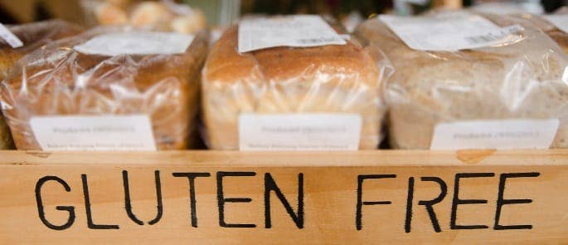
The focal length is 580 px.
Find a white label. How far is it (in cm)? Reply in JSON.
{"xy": [450, 31], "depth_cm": 39.2}
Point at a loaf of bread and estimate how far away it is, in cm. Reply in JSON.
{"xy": [291, 86], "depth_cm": 34.1}
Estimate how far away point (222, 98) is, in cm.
34.3
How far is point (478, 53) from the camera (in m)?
0.358
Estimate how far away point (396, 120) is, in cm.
35.5
